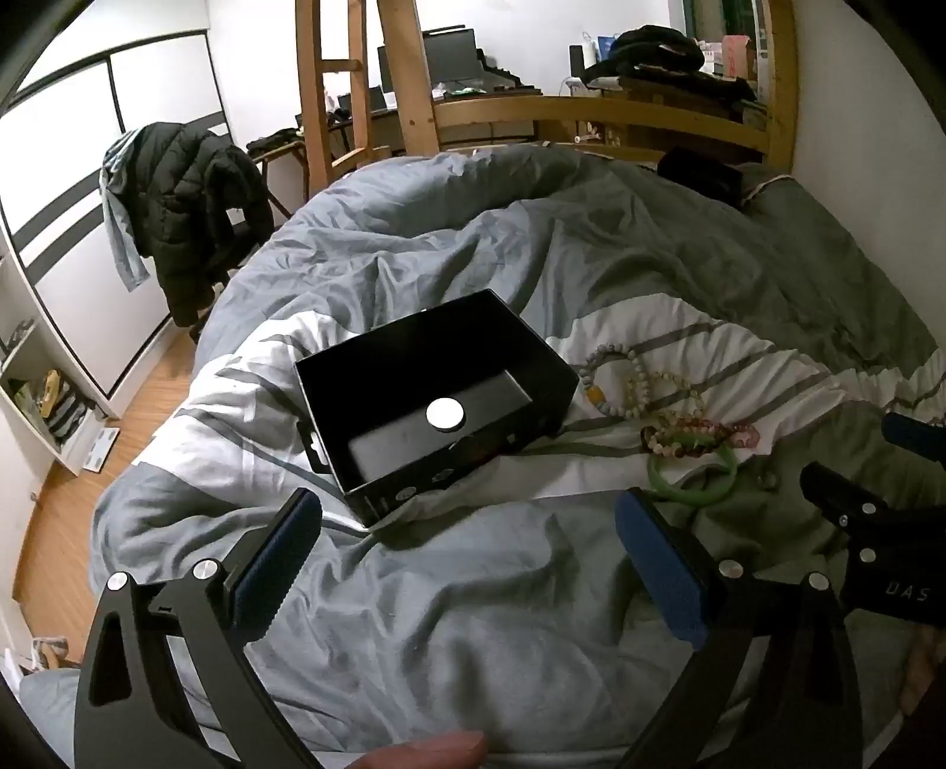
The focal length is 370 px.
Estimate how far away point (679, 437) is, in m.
0.269
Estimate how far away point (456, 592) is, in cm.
17.2
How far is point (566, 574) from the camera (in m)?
0.192
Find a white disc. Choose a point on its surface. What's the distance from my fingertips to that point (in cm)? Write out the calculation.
Where the fingertips would meet: at (468, 488), depth ≈ 13.1 cm
White disc: at (444, 412), depth ≈ 30.4 cm
Forward = object depth − fingertip depth = 30.4 − 13.1 = 17.3 cm
Right of the fingertips ≈ -2.0 cm
Down from the fingertips ≈ -1.9 cm
Total distance = √(forward² + right² + down²) = √(17.3² + (-2.0)² + (-1.9)²) = 17.5 cm
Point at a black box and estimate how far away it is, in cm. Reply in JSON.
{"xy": [369, 388], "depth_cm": 29.5}
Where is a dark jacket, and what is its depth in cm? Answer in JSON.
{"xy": [208, 174], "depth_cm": 80.0}
